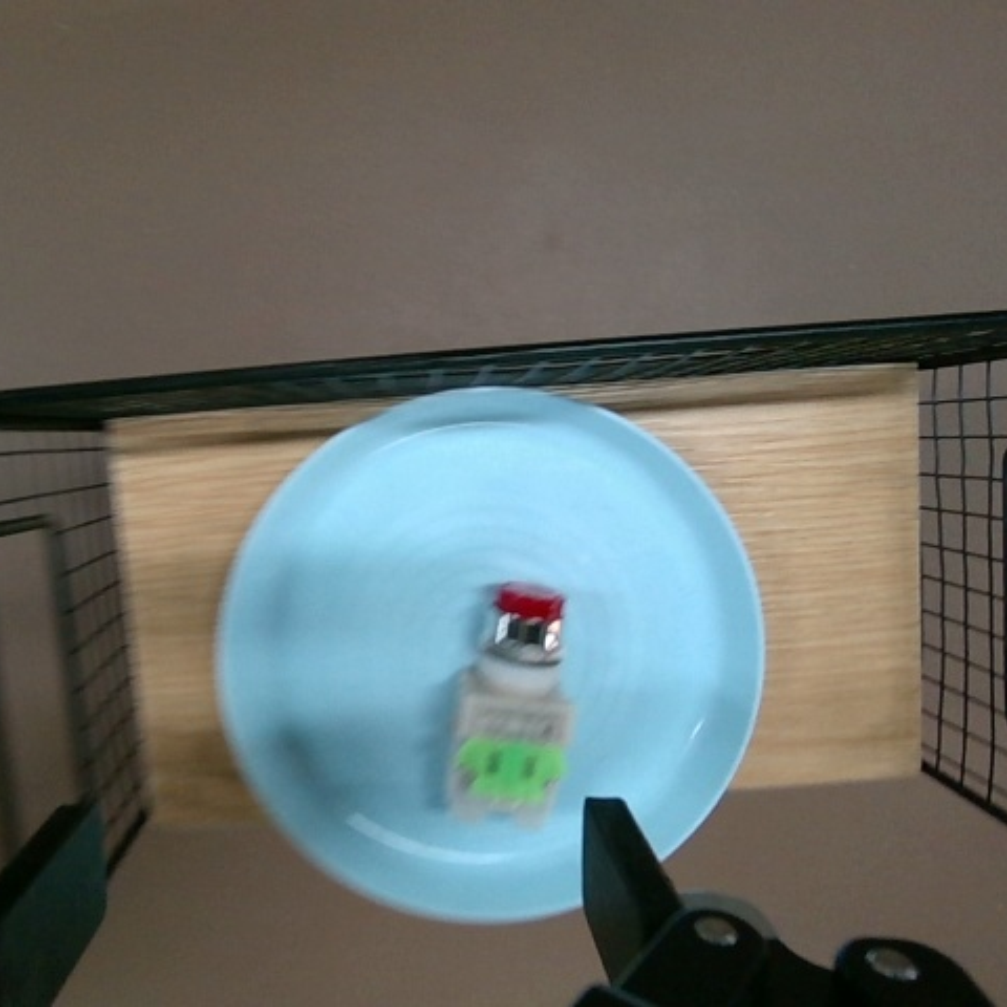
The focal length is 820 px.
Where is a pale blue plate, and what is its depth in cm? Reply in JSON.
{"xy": [372, 565], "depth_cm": 27.9}
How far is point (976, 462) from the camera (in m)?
0.45
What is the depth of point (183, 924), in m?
0.48
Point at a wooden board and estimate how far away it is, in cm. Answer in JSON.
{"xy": [808, 452], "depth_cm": 27.9}
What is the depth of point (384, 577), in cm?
28.0
